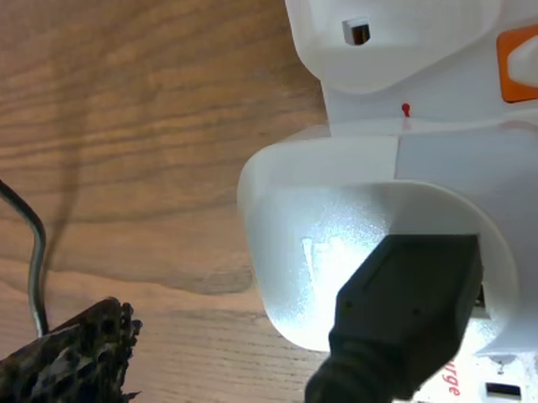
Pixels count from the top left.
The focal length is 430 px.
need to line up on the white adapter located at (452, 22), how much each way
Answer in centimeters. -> Right 2.7cm, up 6.1cm
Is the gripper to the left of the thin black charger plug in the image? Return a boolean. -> True
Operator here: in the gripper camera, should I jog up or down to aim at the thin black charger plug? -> Up
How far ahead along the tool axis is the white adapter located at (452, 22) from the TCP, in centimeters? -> 2.2cm
